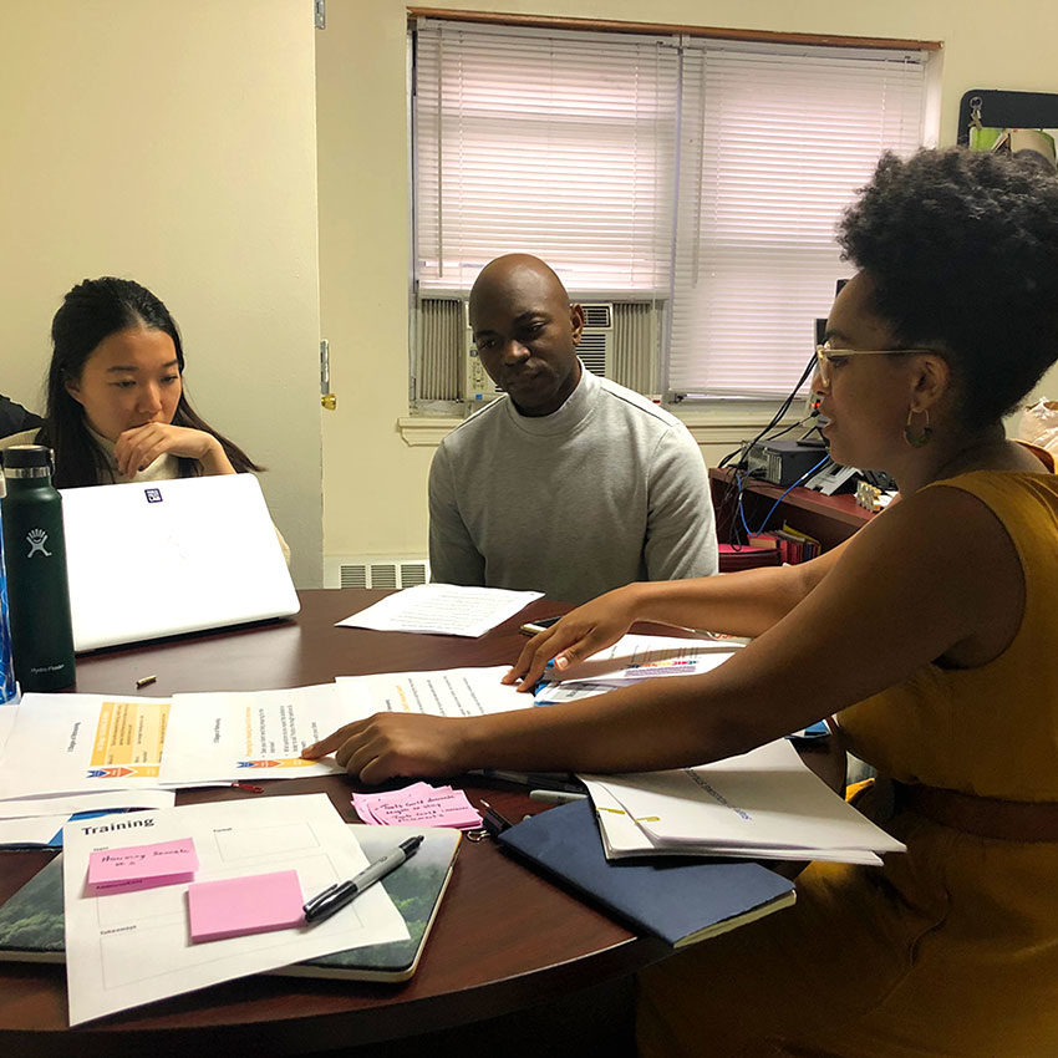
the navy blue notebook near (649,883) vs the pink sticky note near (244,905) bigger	navy blue notebook
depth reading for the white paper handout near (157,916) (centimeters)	108.2
